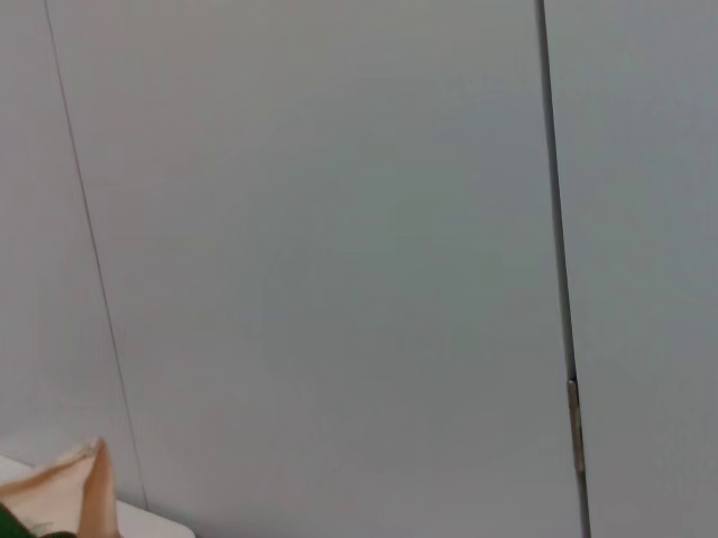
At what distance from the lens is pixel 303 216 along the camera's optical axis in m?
0.389

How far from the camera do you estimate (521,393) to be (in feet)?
1.062

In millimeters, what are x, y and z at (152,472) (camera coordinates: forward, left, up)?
(575, 180, -170)

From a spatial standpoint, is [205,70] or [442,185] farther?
[205,70]

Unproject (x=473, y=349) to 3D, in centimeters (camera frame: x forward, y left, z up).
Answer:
(33.4, -5.3, -3.9)

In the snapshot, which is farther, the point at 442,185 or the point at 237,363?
the point at 237,363

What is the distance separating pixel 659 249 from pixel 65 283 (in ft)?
1.625

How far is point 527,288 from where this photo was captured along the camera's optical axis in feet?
1.007

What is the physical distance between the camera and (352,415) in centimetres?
40.3

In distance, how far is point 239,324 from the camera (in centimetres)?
45.3

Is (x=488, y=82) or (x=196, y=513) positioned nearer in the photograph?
(x=488, y=82)

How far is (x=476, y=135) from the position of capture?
30.5 centimetres

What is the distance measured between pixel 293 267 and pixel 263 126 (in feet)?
0.276

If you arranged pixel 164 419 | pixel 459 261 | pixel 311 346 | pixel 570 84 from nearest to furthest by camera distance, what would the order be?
pixel 570 84 → pixel 459 261 → pixel 311 346 → pixel 164 419

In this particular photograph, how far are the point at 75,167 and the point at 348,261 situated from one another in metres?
0.280

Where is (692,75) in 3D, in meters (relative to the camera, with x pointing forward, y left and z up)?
(0.248, -0.118, 0.071)

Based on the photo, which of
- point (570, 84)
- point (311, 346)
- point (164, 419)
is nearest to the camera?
point (570, 84)

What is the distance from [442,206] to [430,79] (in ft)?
0.195

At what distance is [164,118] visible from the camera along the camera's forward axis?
1.481ft

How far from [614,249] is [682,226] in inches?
1.08

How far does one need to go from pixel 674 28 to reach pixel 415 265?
0.155 metres

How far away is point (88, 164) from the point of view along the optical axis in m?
0.524

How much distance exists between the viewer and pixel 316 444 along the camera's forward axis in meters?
0.431
